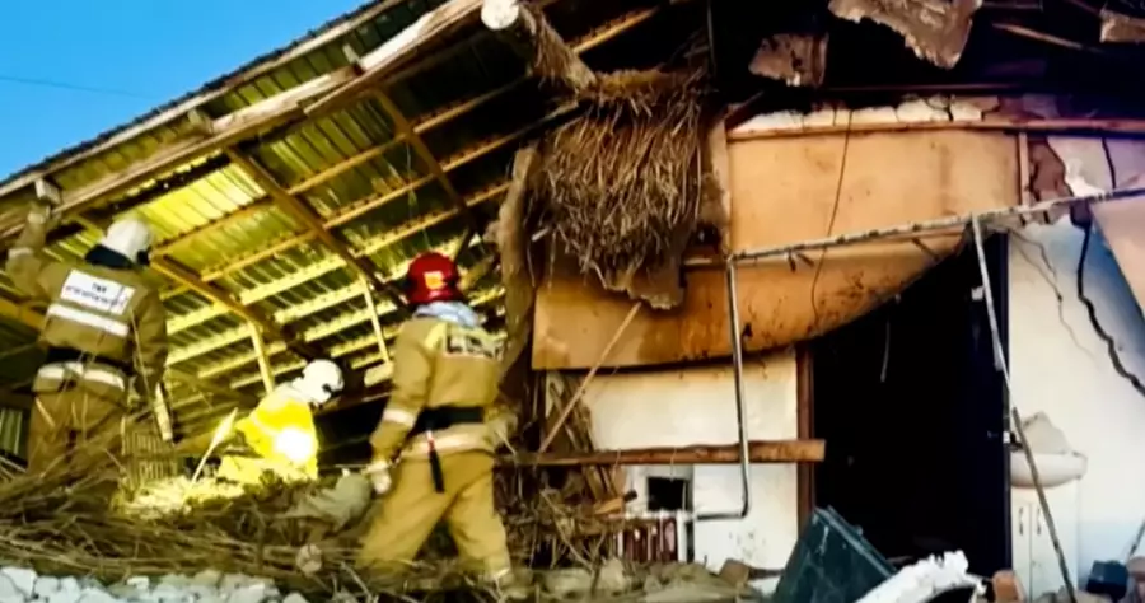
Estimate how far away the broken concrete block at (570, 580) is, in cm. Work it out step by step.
Edges: (542, 583), (593, 576)
Physical size: about 23.6 cm
Apparent size = sqrt((593 - 542)^2 + (583 - 576)^2) = 51 px
Focal length: about 1240 px
Distance from the camera = focal length * physical size / apparent size = 1240 * 23.6 / 51 = 573.8 cm
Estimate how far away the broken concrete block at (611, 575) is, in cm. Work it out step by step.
Edges: (596, 580), (631, 580)
Physical size: about 16.2 cm
Apparent size = 631 - 596 = 35 px
Distance from the camera = focal length * physical size / apparent size = 1240 * 16.2 / 35 = 573.9 cm
